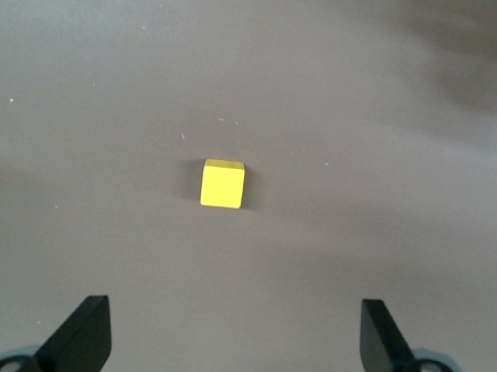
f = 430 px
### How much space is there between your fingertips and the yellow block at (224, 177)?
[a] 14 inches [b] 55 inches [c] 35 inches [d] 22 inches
[a] 14 inches

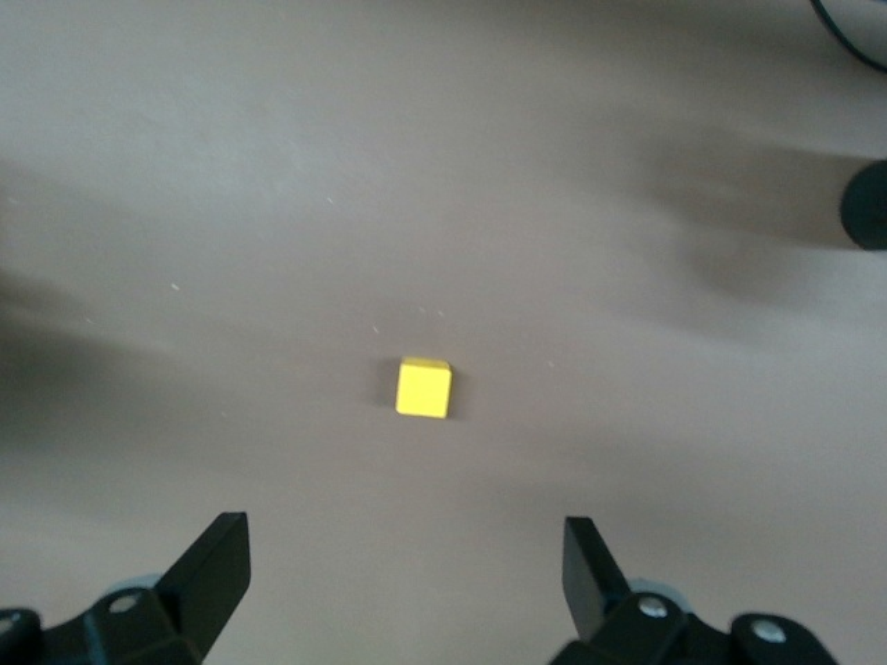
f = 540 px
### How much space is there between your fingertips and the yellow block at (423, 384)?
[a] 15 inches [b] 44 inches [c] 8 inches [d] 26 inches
[a] 15 inches

